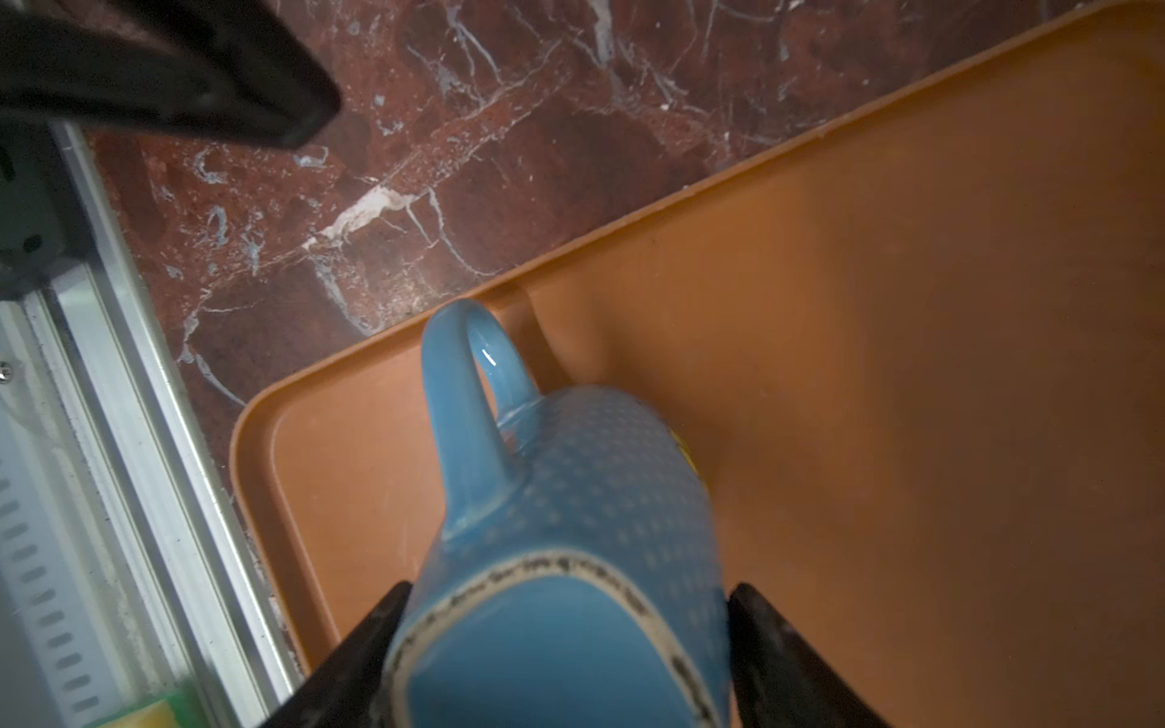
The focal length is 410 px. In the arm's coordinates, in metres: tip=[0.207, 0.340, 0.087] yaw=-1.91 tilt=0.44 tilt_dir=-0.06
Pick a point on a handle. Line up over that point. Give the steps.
Handle: pixel (483, 471)
Going straight down, the gripper lands at: (562, 600)
Gap right in the image ~ -0.013 m
Gap up in the image ~ 0.033 m
Image right, in the arm's axes = (cos(yaw), sin(yaw)) = (cos(-1.91), sin(-1.91)) = (-0.333, -0.943)
Image up, in the arm's axes = (-sin(yaw), cos(yaw)) = (0.943, -0.333)
Move = gap right * image right + gap up * image up = -0.013 * (-0.333, -0.943) + 0.033 * (0.943, -0.333) = (0.035, 0.001) m
Target = tip + move = (0.207, 0.340) + (0.035, 0.001) = (0.242, 0.341) m
Distance to move = sqrt(0.035**2 + 0.001**2) = 0.035 m
Lined up before the move (within 0.02 m)? 0.035 >= 0.02, so no
